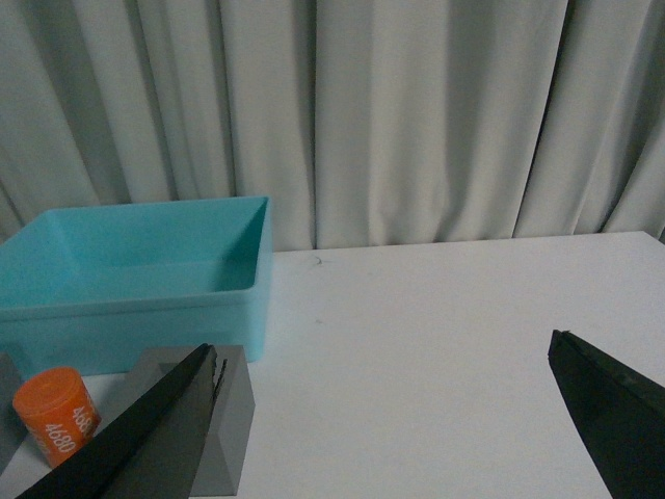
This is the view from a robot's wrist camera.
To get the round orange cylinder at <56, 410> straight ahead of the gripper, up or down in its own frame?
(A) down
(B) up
A
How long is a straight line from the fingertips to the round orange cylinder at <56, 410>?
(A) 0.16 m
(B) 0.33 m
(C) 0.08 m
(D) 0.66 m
B
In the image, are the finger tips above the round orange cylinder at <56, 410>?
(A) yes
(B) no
A
